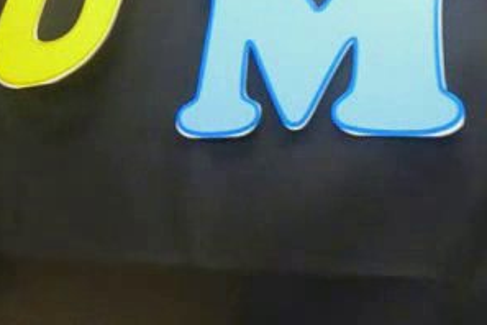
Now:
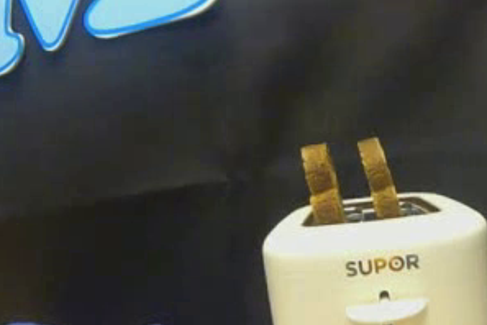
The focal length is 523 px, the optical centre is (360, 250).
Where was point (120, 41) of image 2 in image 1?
[363, 140]
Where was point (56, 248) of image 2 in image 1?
[264, 303]
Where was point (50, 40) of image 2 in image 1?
[292, 119]
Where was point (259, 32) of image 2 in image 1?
[482, 155]
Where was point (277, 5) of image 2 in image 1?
out of view
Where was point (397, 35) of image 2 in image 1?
out of view
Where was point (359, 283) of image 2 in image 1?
out of view
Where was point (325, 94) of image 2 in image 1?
out of view
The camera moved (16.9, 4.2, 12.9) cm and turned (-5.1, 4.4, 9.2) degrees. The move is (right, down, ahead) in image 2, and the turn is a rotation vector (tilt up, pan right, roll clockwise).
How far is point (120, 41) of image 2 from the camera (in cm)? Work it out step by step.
Same point in image 1: (363, 140)
Lens distortion: too large to triangulate
Depth by eye ≈ 44.4 cm
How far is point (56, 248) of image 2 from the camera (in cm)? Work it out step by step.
Same point in image 1: (264, 303)
Lens distortion: too large to triangulate
Depth by eye ≈ 49.7 cm
